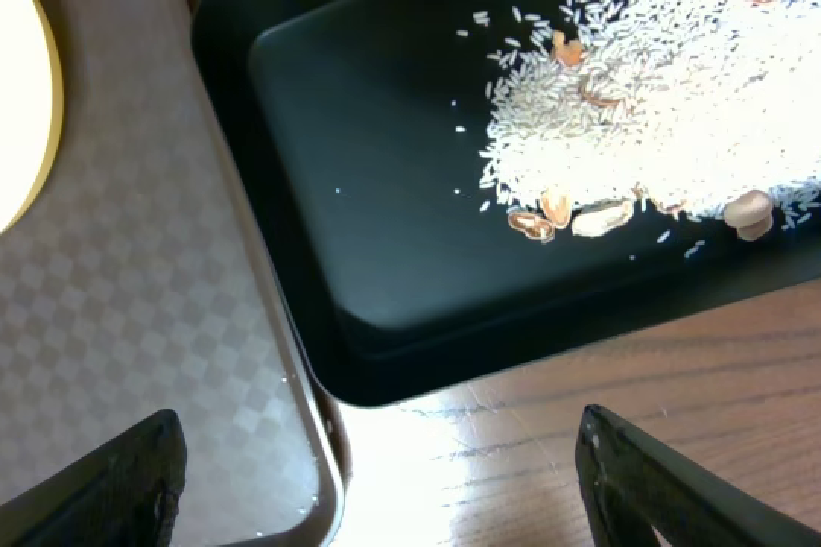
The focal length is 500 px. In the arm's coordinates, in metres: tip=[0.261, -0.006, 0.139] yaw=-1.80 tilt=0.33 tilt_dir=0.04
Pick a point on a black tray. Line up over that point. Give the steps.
Black tray: at (434, 301)
Where the gripper would land: (400, 309)
Gap right in the picture ≈ 0.016 m
Gap up in the picture ≈ 0.005 m
Picture right, in the arm's axes = (cos(yaw), sin(yaw)) = (cos(-1.80), sin(-1.80)) = (-0.227, -0.974)
Picture up, in the arm's axes = (-sin(yaw), cos(yaw)) = (0.974, -0.227)
Move = gap right × picture right + gap up × picture up = 0.016 × (-0.227, -0.974) + 0.005 × (0.974, -0.227) = (0.001, -0.017) m
Target = tip + move = (0.261, -0.006) + (0.001, -0.017) = (0.262, -0.023) m
Length of the move = √(0.001² + (-0.017)²) = 0.017 m
Lined up already (within 0.02 m)? 0.017 < 0.02, so yes
